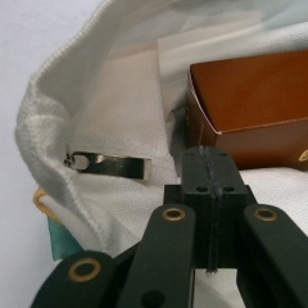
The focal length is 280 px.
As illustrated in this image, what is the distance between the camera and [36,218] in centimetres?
15.5

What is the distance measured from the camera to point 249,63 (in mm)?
139

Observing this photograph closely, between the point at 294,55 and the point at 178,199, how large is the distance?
4.42 inches

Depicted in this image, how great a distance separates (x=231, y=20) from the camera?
0.16 metres

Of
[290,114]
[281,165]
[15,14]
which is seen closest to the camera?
[290,114]

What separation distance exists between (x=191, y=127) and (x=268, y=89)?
42mm

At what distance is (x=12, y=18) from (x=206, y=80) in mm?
229

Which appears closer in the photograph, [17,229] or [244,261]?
[244,261]

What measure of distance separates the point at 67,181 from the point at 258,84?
3.91 inches

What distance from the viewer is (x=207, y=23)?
156 mm

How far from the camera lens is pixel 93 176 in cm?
9.1

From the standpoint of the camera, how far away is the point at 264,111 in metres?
0.12

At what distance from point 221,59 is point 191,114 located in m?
0.03

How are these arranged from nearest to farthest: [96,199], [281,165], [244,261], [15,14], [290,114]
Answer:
[244,261] < [96,199] < [290,114] < [281,165] < [15,14]

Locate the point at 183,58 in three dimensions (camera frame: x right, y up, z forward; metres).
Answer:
(0.016, 0.054, 0.155)

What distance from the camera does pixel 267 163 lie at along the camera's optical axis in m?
0.14

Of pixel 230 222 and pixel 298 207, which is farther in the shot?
pixel 298 207

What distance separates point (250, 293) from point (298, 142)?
87mm

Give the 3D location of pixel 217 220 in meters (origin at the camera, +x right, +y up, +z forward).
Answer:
(0.018, -0.018, 0.076)

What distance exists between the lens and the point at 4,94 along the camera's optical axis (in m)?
0.21

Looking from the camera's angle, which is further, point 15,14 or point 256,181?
point 15,14

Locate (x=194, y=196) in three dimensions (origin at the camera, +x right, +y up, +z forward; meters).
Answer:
(0.011, -0.012, 0.076)

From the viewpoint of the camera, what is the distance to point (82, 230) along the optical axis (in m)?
0.09
